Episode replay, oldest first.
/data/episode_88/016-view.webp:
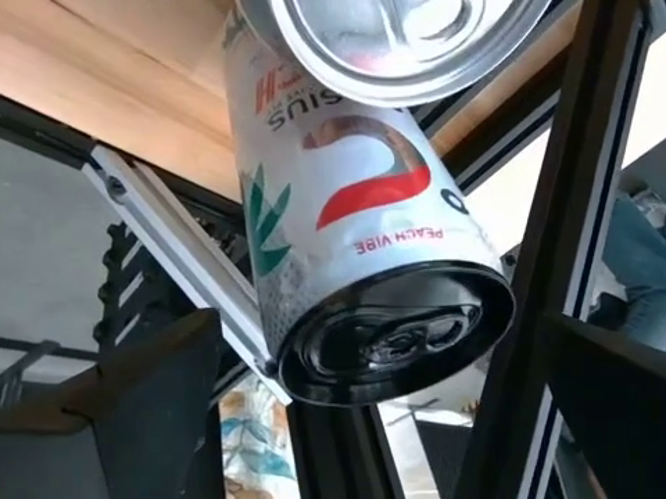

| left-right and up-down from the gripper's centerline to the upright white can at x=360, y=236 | 0.8 cm to the left, 2.7 cm up |
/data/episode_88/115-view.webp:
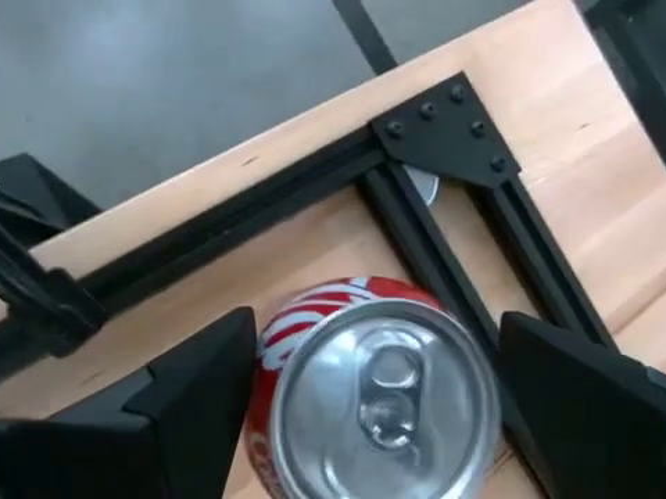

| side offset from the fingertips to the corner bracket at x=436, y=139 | 3.5 cm to the right |
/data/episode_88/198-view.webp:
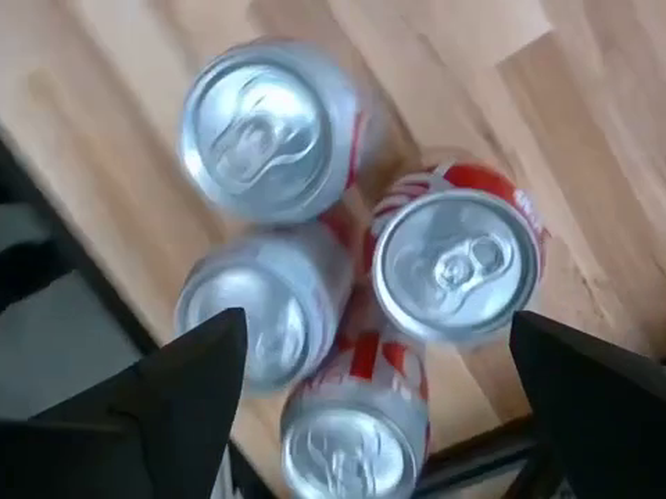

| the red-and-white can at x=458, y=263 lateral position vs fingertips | 2.8 cm to the right |
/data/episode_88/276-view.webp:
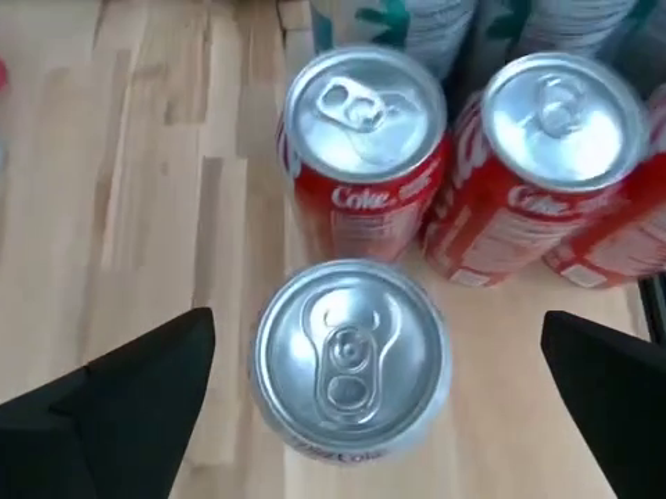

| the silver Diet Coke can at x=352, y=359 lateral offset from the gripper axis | 0.9 cm to the left |
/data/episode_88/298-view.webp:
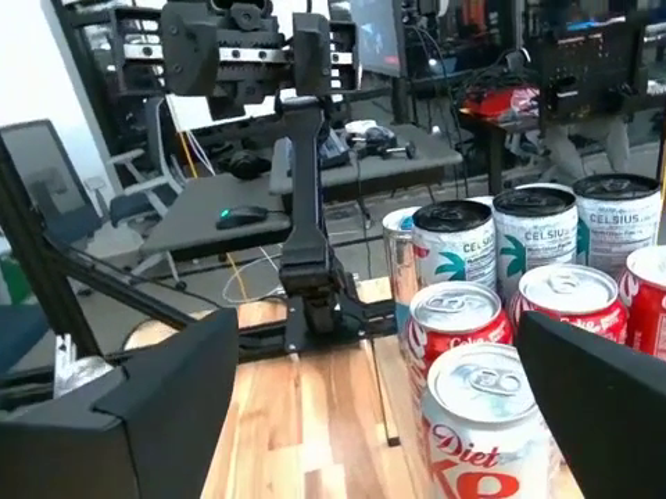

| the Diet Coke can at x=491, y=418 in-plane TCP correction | 5.1 cm to the right, 7.9 cm down |
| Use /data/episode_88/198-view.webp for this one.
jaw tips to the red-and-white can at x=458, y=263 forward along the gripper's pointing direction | 4.7 cm |
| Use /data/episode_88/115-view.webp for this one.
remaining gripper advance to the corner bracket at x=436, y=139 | 13.7 cm |
